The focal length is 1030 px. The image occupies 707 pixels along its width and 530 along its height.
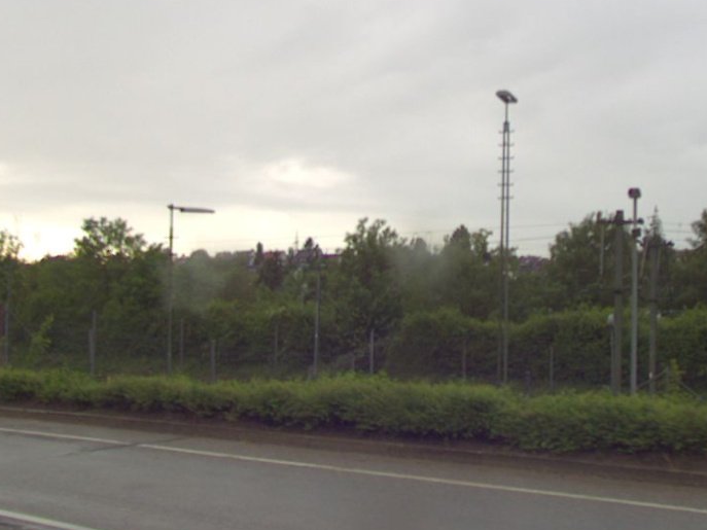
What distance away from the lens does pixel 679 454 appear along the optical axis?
9.24 m

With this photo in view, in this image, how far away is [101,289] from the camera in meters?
77.3

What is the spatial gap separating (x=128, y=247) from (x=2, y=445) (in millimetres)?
69765

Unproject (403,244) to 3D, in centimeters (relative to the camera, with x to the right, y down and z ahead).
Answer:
(364, -143, 7404)

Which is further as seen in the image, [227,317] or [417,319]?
[227,317]

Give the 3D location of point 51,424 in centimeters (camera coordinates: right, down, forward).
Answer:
(-412, 212, 1399)

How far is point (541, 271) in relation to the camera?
6694 centimetres

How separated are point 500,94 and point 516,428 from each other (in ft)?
99.2

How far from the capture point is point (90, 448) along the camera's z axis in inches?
456

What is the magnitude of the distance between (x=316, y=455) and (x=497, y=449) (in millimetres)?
1882

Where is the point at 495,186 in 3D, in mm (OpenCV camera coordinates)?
(5518, -2939, 39770)

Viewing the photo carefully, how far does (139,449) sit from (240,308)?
59.3 meters

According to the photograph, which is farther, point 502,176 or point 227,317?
point 227,317

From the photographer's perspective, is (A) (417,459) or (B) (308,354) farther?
(B) (308,354)

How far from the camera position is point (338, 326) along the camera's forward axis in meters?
66.9

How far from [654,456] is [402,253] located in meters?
63.9

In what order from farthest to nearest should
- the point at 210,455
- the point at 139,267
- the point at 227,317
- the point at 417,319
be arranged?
the point at 139,267
the point at 227,317
the point at 417,319
the point at 210,455

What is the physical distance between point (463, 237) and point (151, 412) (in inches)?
2249

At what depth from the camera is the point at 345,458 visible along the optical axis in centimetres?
1060

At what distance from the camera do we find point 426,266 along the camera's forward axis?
221 feet

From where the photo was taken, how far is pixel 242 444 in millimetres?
11738

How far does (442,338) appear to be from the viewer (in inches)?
2382

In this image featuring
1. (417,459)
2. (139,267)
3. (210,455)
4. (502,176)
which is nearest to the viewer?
(417,459)
